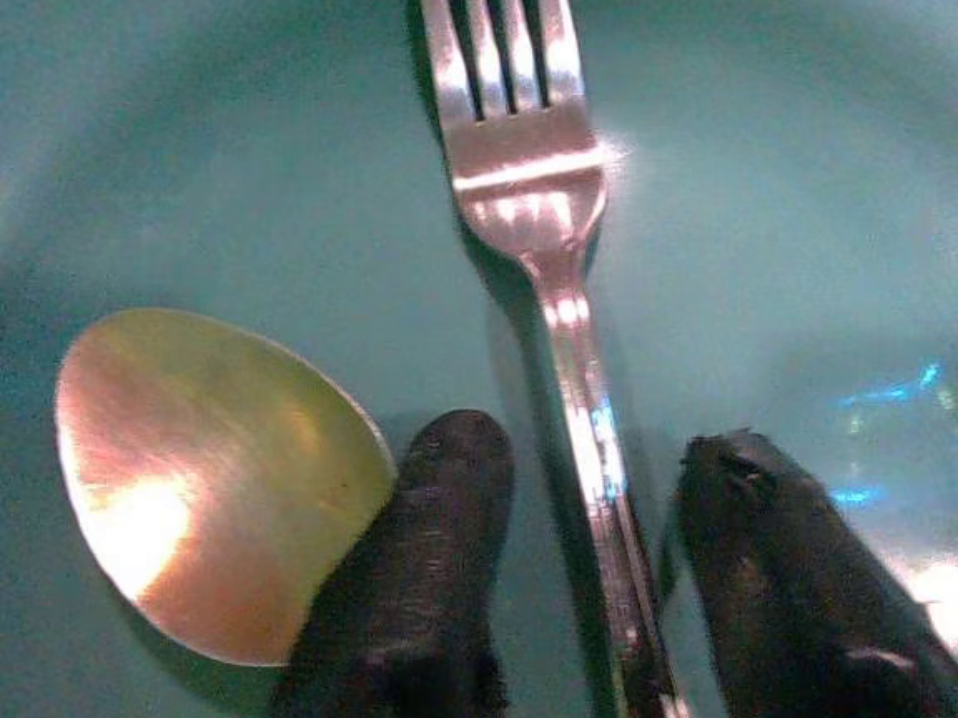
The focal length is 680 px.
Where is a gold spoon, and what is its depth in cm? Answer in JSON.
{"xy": [202, 477], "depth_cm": 9.2}
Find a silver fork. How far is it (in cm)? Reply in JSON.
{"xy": [549, 263], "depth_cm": 10.1}
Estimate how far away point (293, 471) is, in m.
0.091
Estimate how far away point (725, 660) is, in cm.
9.8
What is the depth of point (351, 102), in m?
0.114
